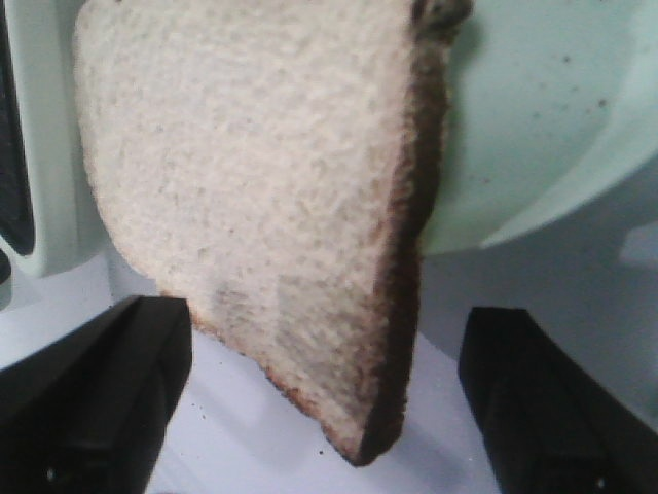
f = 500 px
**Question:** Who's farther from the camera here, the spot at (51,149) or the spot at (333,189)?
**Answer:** Looks like the spot at (51,149).

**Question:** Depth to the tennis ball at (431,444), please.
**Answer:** No tennis ball in view, so I can't say.

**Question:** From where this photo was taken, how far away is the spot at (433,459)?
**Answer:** 166 mm.

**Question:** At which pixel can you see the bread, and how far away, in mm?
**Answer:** (258,197), 130 mm

